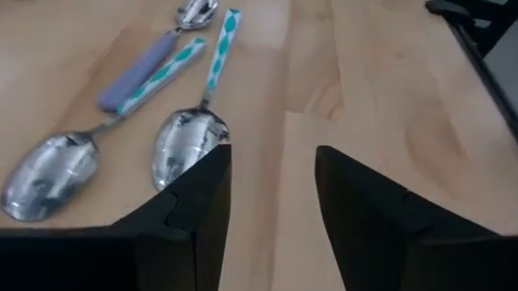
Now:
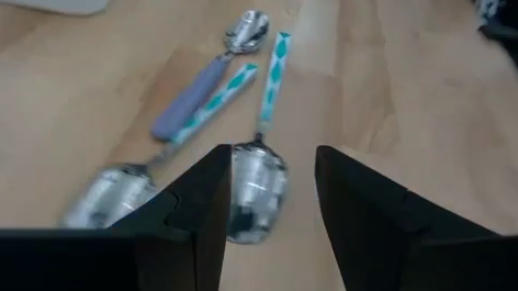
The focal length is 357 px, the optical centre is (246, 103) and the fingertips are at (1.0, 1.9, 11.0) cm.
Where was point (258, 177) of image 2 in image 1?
[202, 142]
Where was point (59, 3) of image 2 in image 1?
out of view
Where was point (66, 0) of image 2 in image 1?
out of view
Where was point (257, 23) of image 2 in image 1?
[207, 0]
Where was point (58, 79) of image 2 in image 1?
[2, 57]
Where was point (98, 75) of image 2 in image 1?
[44, 52]
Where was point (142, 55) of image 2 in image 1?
[90, 33]
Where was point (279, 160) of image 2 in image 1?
[224, 126]
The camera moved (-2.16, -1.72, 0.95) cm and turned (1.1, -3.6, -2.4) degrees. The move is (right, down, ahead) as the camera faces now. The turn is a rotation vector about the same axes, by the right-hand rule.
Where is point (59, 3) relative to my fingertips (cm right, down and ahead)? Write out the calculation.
Same point in image 1: out of view, so can't triangulate
Depth: about 29.2 cm
Right of the camera: about -15.4 cm
Down from the camera: about -8.3 cm
Offset = (right, down, depth) - fingertips = (-15.4, -8.3, 29.2) - (1.0, 1.9, 11.0) = (-16.4, -10.2, 18.2) cm
Would the fingertips close on that exact spot? no
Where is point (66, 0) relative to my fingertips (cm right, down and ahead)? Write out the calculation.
Same point in image 1: out of view, so can't triangulate
Depth: about 29.0 cm
Right of the camera: about -14.7 cm
Down from the camera: about -8.5 cm
Offset = (right, down, depth) - fingertips = (-14.7, -8.5, 29.0) - (1.0, 1.9, 11.0) = (-15.7, -10.4, 18.0) cm
Would the fingertips close on that exact spot? no
